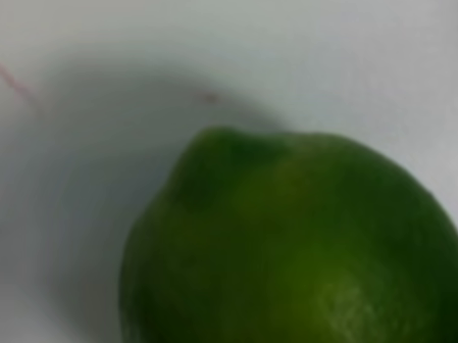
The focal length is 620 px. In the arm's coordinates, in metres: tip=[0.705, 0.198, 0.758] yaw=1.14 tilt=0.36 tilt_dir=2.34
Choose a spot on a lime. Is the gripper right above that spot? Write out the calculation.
Lime: pixel (302, 263)
Where the gripper would land: (232, 291)
Error right in the image ≈ 0.005 m
Error up in the image ≈ 0.015 m
Image right, in the arm's axes = (cos(yaw), sin(yaw)) = (cos(1.14), sin(1.14)) = (0.418, 0.909)
Image up, in the arm's axes = (-sin(yaw), cos(yaw)) = (-0.909, 0.418)
Move = error right × image right + error up × image up = 0.005 × (0.418, 0.909) + 0.015 × (-0.909, 0.418) = (-0.012, 0.011) m
New position = tip + move = (0.705, 0.198) + (-0.012, 0.011) = (0.693, 0.209) m
Distance to move = √((-0.012)² + 0.011²) = 0.016 m
Lined up (within 0.02 m)? 0.016 < 0.02, so yes
